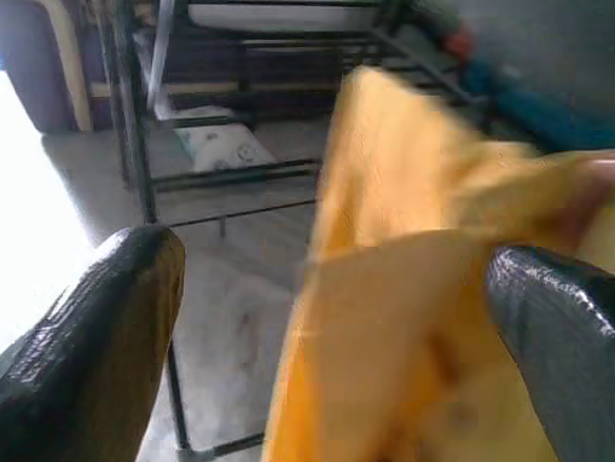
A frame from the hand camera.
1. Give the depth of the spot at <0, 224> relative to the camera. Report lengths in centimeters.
112.0cm
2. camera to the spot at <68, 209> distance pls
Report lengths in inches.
46.4in
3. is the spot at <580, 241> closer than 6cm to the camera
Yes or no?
No
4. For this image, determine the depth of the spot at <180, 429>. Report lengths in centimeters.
71.8cm
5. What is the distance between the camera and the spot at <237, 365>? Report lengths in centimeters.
90.7cm
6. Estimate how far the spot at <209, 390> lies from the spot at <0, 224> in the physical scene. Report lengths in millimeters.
666mm
